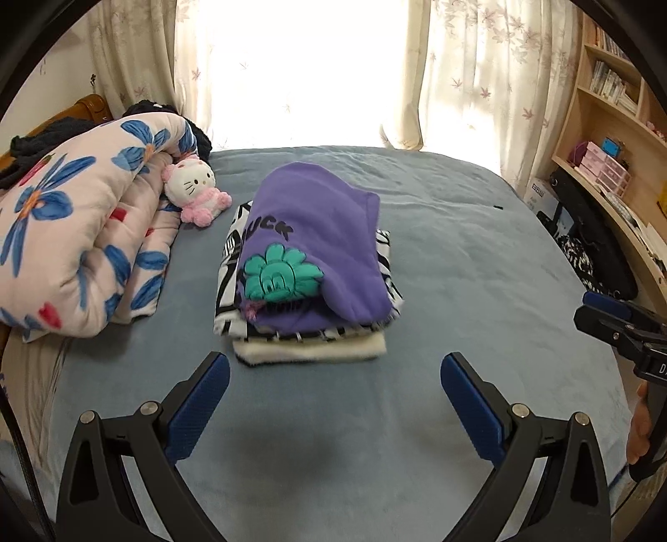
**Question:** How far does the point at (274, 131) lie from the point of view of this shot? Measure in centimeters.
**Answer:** 89.7

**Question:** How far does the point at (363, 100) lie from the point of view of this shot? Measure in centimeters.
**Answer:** 81.8

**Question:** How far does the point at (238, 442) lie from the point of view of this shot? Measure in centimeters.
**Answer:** 34.1

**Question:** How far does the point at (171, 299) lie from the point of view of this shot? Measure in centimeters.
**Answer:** 50.1

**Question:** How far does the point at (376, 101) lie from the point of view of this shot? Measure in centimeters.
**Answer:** 82.5

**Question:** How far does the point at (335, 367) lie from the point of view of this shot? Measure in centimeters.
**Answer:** 44.1

